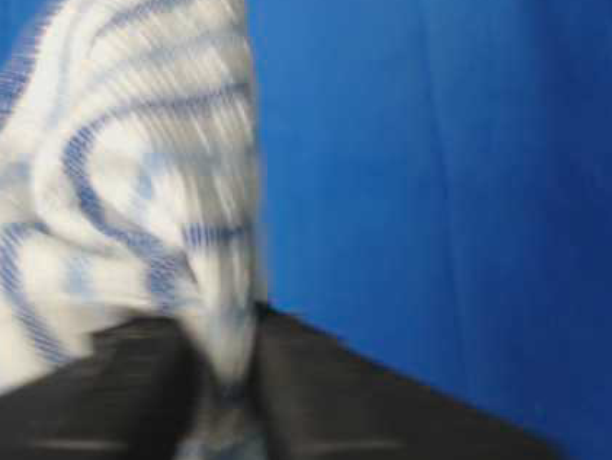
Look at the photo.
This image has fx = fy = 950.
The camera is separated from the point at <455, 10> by 68.7 centimetres.
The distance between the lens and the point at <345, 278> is 58.2 centimetres.
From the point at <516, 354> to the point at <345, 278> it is 11.5 centimetres.
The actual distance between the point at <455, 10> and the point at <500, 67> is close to 5.3 centimetres.
